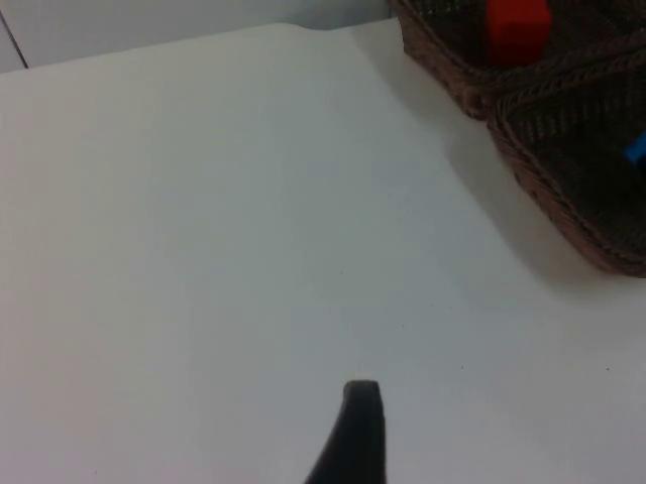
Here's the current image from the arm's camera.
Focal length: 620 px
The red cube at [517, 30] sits 0.578 metres from the camera.
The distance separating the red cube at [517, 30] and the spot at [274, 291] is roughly 0.334 metres.
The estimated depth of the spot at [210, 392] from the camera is 0.443 metres.
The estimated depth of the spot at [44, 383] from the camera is 0.447 metres.
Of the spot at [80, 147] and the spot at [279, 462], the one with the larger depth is the spot at [80, 147].
